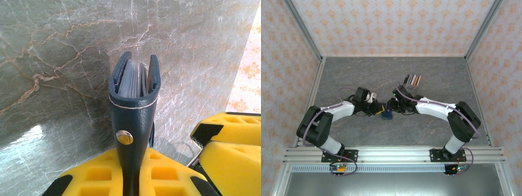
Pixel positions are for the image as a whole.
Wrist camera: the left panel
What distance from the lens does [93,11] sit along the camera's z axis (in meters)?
0.103

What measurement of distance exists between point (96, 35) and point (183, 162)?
1.193 feet

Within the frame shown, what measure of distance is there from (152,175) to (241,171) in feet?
0.151

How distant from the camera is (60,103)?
105mm

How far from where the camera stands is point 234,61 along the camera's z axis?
1.566ft

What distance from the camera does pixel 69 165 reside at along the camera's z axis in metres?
0.125

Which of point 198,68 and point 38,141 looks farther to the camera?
point 198,68

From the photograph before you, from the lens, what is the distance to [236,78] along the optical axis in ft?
1.978

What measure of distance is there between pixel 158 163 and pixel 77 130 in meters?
0.072

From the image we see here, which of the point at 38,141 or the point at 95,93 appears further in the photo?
the point at 95,93

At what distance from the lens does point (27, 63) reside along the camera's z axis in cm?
8.5

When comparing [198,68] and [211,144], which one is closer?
[211,144]

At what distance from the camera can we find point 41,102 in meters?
0.096

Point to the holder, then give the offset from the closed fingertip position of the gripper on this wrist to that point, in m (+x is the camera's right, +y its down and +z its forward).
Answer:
(134,110), offset (0.001, -0.031, -0.039)

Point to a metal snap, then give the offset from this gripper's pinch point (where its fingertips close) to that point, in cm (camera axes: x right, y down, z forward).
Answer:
(124, 136), offset (-0.3, -2.0, -3.4)

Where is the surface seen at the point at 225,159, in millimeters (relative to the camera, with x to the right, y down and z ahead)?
(50, 31, 83)

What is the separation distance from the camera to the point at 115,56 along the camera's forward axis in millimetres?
128

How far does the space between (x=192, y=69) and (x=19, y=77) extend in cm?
23.5

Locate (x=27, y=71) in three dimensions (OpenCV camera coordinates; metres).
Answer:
(-0.054, -0.014, 0.085)
